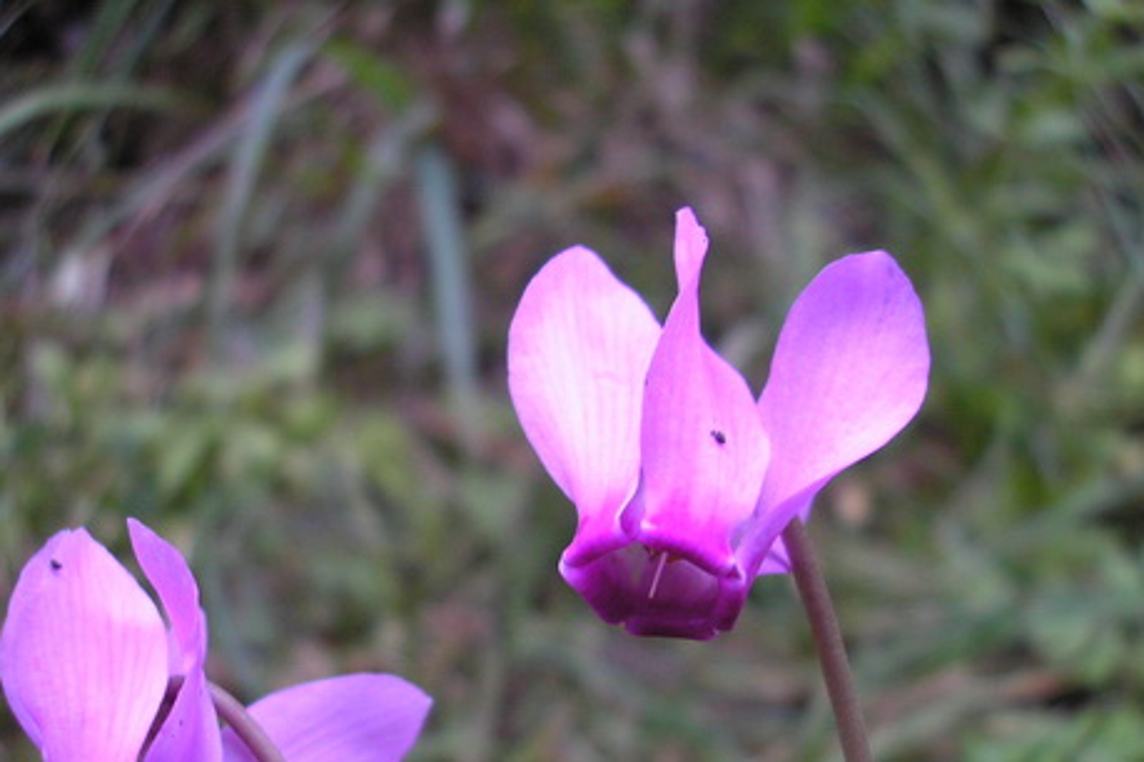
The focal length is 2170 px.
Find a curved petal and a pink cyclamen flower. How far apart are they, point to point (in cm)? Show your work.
Curved petal: pixel (696, 432), depth ≈ 11.9 cm
Pink cyclamen flower: pixel (704, 424), depth ≈ 11.9 cm
Difference across the image ≈ 0.1 cm
Depth difference = 11.9 - 11.9 = 0.0 cm
Total distance = sqrt(difference across the image^2 + depth difference^2) = sqrt(0.1^2 + 0.0^2) = 0.1 cm
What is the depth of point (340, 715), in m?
0.129
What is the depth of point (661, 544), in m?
0.120
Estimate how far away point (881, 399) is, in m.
0.120
